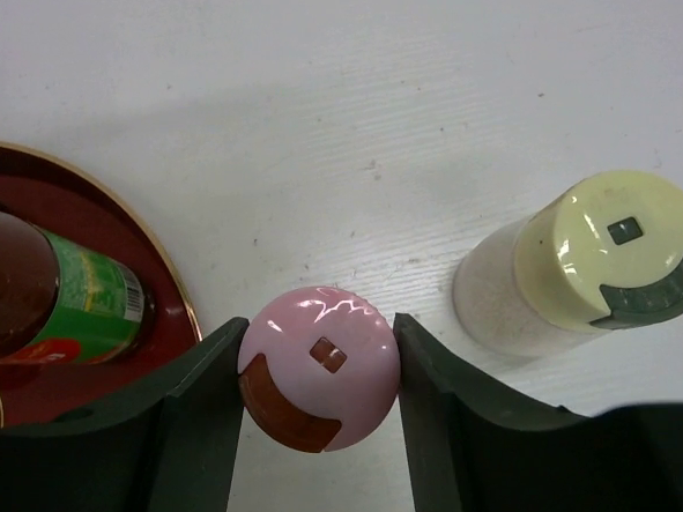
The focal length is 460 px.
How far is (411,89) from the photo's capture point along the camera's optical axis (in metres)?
0.27

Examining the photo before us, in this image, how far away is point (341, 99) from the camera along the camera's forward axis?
0.27 meters

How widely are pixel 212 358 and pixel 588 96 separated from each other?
26.0 centimetres

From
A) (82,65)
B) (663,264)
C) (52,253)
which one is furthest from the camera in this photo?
(82,65)

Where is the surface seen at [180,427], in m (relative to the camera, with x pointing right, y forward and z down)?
(-0.029, 0.081, 0.031)

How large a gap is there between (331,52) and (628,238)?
204 millimetres

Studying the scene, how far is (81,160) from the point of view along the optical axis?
0.26 metres

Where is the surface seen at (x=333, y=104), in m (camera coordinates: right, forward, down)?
(-0.005, 0.265, -0.088)

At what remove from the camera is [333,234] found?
247mm

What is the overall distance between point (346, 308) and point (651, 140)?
22.8 centimetres

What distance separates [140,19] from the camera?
0.932 ft

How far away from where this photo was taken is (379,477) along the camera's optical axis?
8.56 inches

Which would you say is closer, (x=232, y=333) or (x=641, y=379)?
(x=232, y=333)

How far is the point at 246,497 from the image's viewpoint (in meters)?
0.22

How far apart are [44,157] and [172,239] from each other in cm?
7.6

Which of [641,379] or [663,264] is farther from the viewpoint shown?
[641,379]

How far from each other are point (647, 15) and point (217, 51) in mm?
258

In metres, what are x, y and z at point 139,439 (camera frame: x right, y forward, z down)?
(-0.030, 0.065, 0.027)

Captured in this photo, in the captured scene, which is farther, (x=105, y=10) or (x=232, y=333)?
(x=105, y=10)

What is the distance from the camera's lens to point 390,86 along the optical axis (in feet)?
0.88

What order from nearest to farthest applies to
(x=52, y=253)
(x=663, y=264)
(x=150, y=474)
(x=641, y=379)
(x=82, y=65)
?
(x=150, y=474), (x=663, y=264), (x=52, y=253), (x=641, y=379), (x=82, y=65)

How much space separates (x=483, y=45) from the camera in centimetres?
27.2

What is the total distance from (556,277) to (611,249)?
0.02 metres
